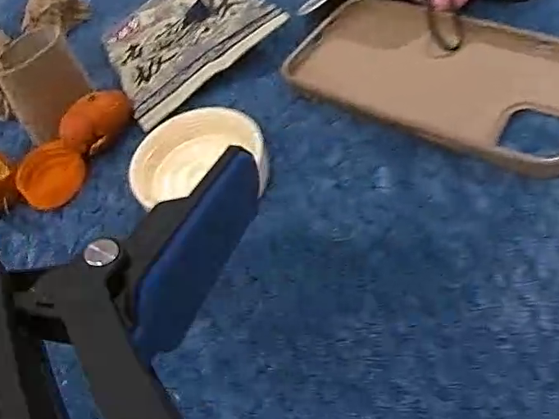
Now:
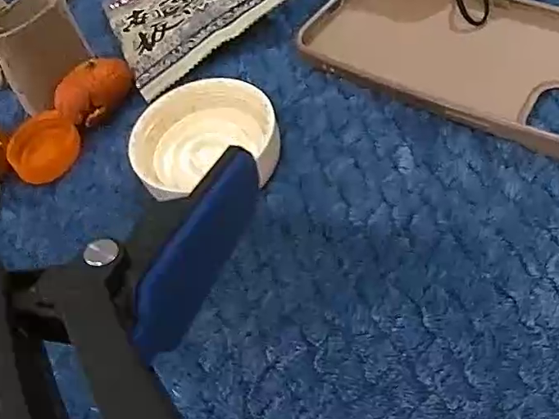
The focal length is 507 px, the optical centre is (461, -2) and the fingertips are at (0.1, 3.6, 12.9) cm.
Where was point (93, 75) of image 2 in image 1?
[94, 107]
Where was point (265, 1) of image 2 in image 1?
[253, 33]
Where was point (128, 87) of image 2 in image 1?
[127, 117]
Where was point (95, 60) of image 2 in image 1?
[96, 92]
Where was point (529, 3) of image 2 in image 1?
[501, 28]
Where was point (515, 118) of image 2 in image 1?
[486, 139]
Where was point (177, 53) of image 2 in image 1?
[172, 85]
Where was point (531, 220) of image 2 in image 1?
[498, 234]
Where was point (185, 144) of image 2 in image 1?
[182, 169]
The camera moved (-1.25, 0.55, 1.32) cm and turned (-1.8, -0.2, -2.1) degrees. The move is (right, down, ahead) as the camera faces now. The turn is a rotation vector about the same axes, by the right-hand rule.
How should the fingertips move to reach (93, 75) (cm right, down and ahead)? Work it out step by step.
Match in image 1: (94, 107)
Lens distortion: too large to triangulate
Estimated depth ≈ 18.0 cm
Right of the camera ≈ -16.5 cm
Down from the camera ≈ 3.4 cm
From the fingertips = (right, down, depth) − fingertips = (-16.5, 3.4, 18.0) − (0.1, 3.6, 12.9) = (-16.6, -0.2, 5.1) cm
Between the fingers? no
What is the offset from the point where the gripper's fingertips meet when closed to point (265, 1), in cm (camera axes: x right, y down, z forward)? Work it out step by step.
Match in image 1: (253, 33)
Lens distortion: too large to triangulate
Estimated depth ≈ 23.8 cm
Right of the camera ≈ -9.8 cm
Down from the camera ≈ 0.1 cm
From the fingertips = (right, down, depth) − fingertips = (-9.8, 0.1, 23.8) − (0.1, 3.6, 12.9) = (-9.9, -3.5, 10.9) cm
Between the fingers? no
